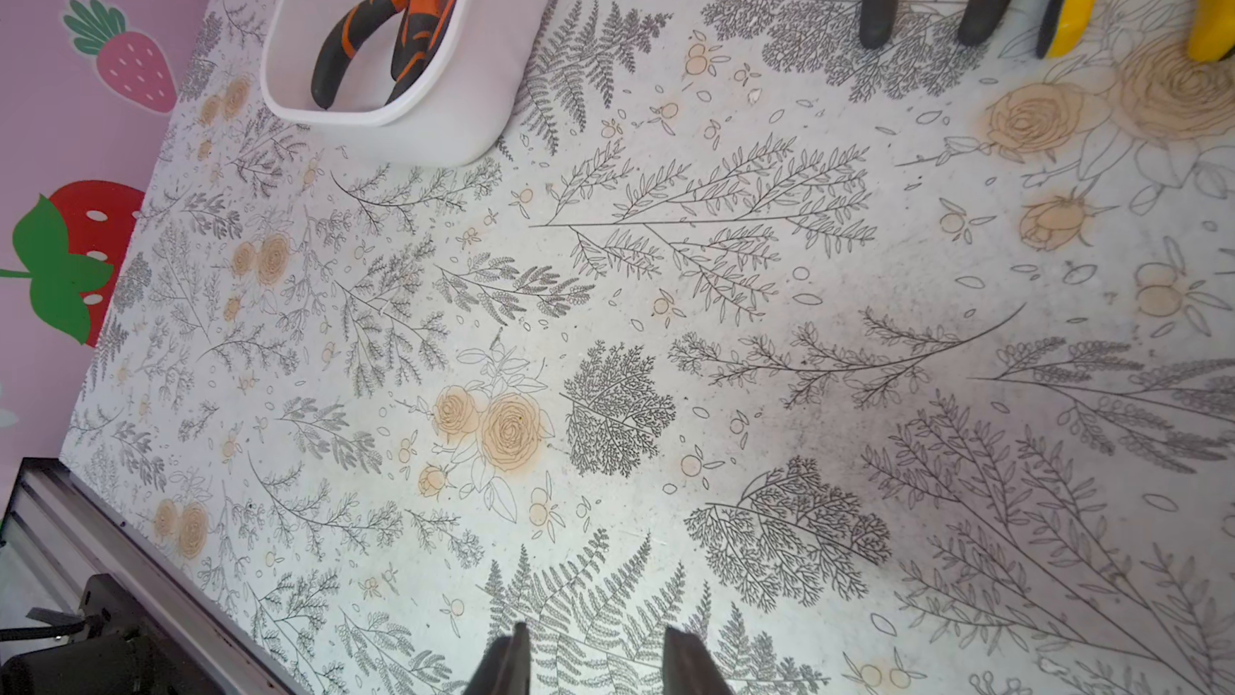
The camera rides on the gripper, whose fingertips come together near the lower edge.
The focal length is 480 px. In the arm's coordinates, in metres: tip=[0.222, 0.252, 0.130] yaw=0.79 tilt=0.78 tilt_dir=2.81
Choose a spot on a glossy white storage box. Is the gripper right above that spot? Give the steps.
Glossy white storage box: at (441, 126)
Going straight down, the gripper lands at: (705, 585)
Offset right in the image ≈ -0.121 m
Offset up in the image ≈ 0.214 m
Image right, in the arm's axes = (cos(yaw), sin(yaw)) = (cos(0.79), sin(0.79)) = (0.704, 0.710)
Image up, in the arm's axes = (-sin(yaw), cos(yaw)) = (-0.710, 0.704)
Move = offset right · image right + offset up · image up = -0.121 · (0.704, 0.710) + 0.214 · (-0.710, 0.704) = (-0.237, 0.065) m
Target = tip + move = (0.222, 0.252) + (-0.237, 0.065) = (-0.015, 0.317) m
Length of the move = √((-0.237)² + 0.065²) = 0.246 m
Lined up (within 0.02 m)? 0.246 ≥ 0.02, so no
